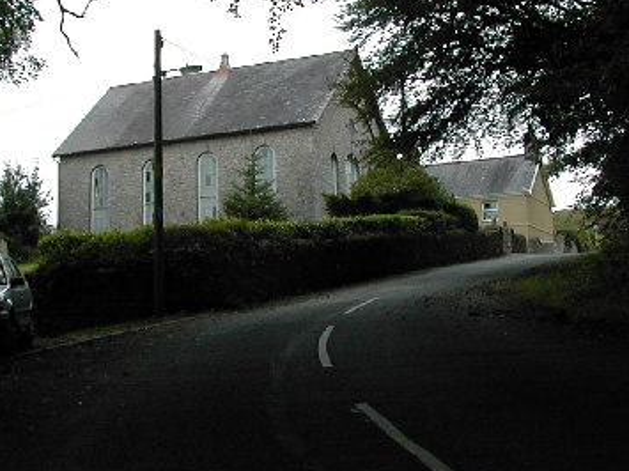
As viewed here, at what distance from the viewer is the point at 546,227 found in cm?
7952

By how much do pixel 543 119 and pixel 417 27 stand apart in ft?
14.0

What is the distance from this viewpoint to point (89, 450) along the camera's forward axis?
6.59 m

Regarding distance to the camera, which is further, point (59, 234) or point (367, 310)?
point (59, 234)

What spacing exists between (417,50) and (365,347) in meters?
11.4

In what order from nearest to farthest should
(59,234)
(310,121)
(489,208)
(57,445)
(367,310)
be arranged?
(57,445)
(367,310)
(59,234)
(310,121)
(489,208)

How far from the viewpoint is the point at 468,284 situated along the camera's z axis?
2694 cm

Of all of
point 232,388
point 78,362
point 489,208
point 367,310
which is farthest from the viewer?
point 489,208

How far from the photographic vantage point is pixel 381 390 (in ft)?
28.5

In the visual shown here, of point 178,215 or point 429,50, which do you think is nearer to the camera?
point 429,50

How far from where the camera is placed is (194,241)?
2279cm

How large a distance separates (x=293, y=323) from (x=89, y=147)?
3383 cm

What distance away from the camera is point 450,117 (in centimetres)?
2394

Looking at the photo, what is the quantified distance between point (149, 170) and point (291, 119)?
28.3 feet

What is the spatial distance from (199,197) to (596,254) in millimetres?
22116

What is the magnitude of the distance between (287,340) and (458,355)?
10.4ft

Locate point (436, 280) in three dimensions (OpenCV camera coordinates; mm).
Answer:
(4093, 1506, 29589)

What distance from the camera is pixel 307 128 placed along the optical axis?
4195cm

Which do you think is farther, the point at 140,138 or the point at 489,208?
the point at 489,208

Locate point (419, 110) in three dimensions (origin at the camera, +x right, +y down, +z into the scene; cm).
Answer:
(281, -336, 2358)

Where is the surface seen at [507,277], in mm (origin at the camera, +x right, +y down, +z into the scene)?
(6202, 1330, 28428)

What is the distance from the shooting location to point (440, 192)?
139 feet

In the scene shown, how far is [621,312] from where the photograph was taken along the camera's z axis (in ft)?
49.0
